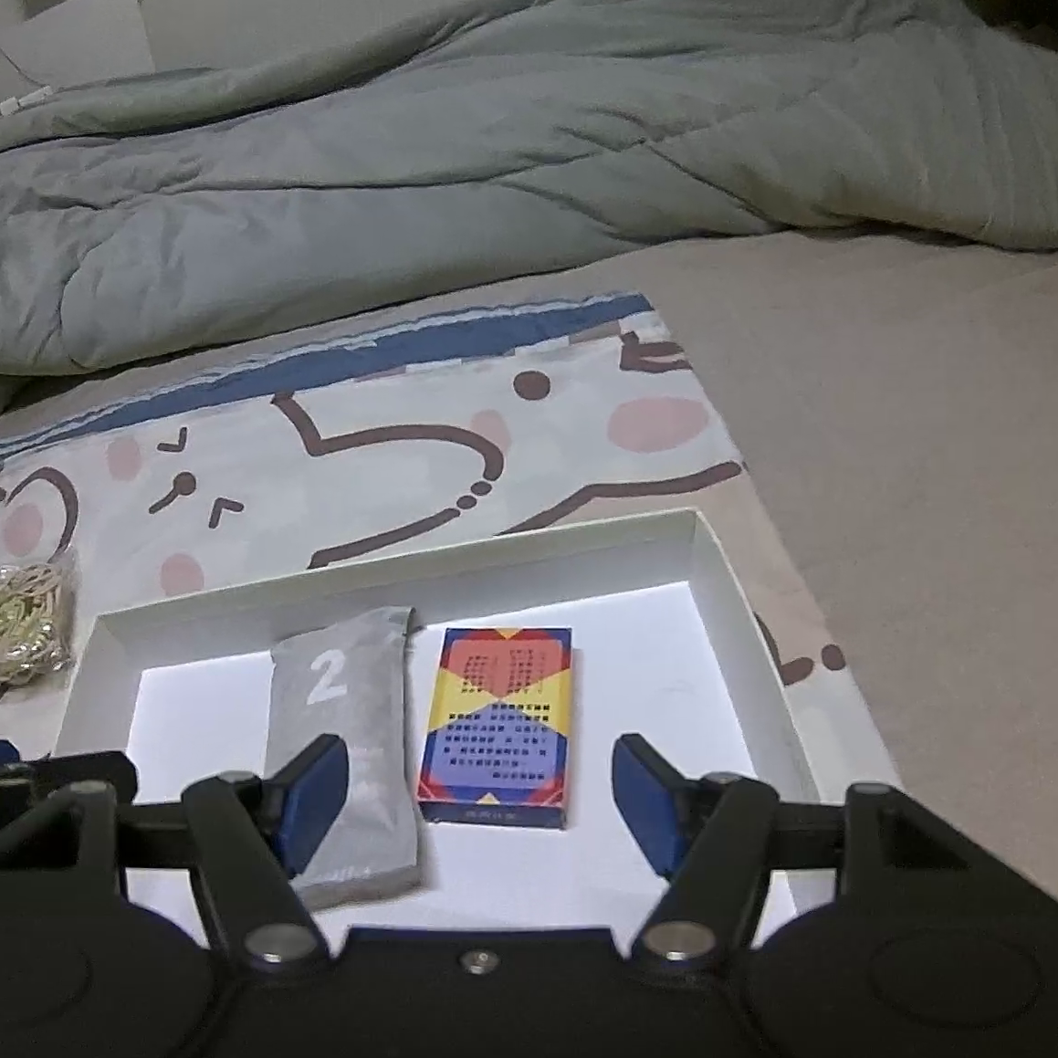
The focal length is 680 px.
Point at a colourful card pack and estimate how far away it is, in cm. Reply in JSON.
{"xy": [499, 727], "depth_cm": 27.9}
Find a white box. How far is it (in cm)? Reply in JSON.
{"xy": [737, 603], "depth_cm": 27.7}
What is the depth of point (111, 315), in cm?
56.4
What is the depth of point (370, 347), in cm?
52.0
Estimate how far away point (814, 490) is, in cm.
38.2
